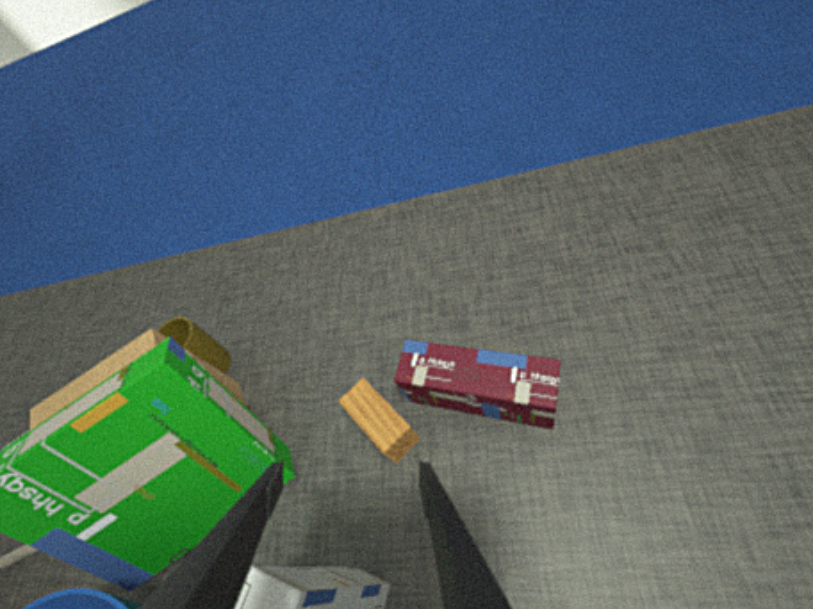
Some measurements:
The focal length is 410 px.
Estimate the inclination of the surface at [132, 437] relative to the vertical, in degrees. 22
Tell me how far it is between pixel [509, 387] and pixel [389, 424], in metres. 0.088
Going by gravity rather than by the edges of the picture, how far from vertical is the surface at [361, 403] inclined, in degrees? 90
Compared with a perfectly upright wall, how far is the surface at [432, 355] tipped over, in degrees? 90
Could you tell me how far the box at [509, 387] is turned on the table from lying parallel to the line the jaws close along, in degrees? 17
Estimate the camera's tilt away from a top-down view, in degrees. 35
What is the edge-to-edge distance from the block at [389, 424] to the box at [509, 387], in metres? 0.014
